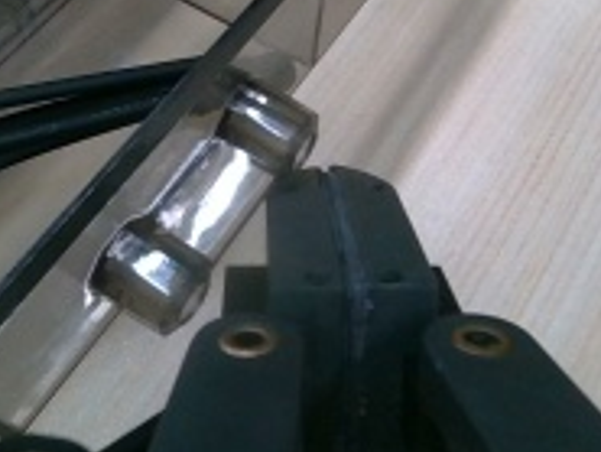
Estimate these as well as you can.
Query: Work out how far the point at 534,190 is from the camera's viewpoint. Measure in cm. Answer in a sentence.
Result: From the viewpoint of this photo, the point at 534,190 is 14.5 cm away.
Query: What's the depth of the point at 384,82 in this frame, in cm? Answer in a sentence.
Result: The point at 384,82 sits 15.7 cm from the camera.
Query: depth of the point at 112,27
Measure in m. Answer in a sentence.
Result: The point at 112,27 lies at roughly 0.163 m from the camera.
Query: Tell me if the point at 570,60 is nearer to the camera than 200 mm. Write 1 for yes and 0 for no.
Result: 1
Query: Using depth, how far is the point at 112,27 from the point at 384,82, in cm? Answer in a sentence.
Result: From the point at 112,27 to the point at 384,82 it is 6.5 cm.
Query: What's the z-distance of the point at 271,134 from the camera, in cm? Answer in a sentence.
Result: The point at 271,134 has a depth from the camera of 8.0 cm.
